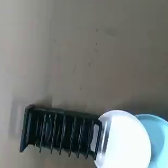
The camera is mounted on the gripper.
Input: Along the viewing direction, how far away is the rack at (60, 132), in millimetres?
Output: 576 millimetres
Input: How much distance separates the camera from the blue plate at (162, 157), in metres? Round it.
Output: 0.55 metres
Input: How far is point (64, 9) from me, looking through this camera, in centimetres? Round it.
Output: 60 centimetres
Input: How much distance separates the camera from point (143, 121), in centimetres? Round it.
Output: 58 centimetres
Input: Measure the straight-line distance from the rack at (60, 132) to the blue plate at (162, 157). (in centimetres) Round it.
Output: 28 centimetres
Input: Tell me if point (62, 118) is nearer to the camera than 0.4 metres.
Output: no
